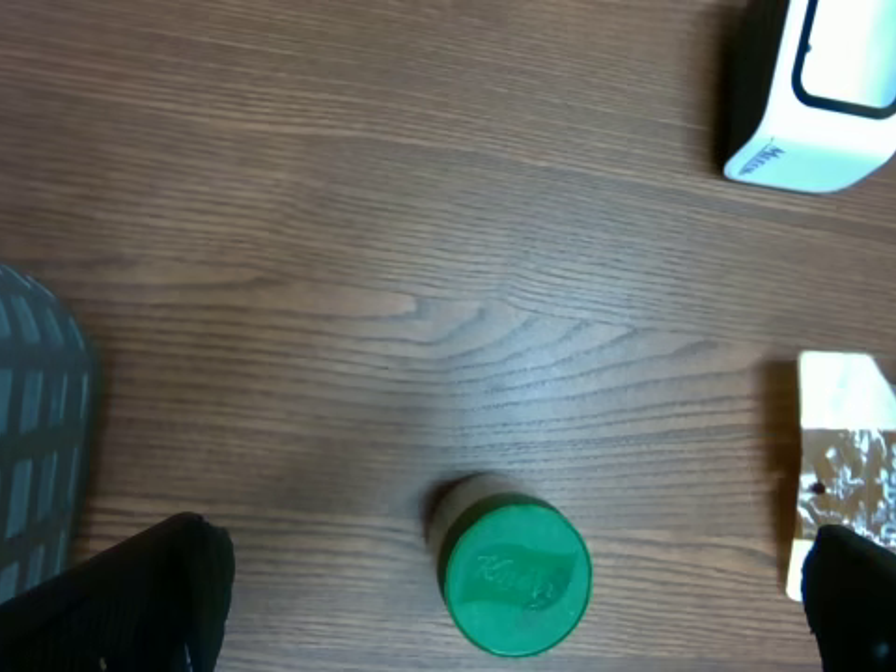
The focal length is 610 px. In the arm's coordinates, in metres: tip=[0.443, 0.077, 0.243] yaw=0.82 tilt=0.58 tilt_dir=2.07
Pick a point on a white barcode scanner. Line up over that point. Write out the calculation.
White barcode scanner: at (829, 56)
Going straight down, the gripper lands at: (415, 439)
Offset right in the picture ≈ 0.211 m
Offset up in the picture ≈ 0.209 m
Picture right, in the arm's axes = (cos(yaw), sin(yaw)) = (cos(0.82), sin(0.82)) = (0.682, 0.731)
Picture up, in the arm's axes = (-sin(yaw), cos(yaw)) = (-0.731, 0.682)
Move = offset right × picture right + offset up × picture up = 0.211 × (0.682, 0.731) + 0.209 × (-0.731, 0.682) = (-0.009, 0.297) m
New position = tip + move = (0.443, 0.077) + (-0.009, 0.297) = (0.434, 0.374) m
Length of the move = √((-0.009)² + 0.297²) = 0.297 m
Lined up already (within 0.02 m)? 0.297 ≥ 0.02, so no
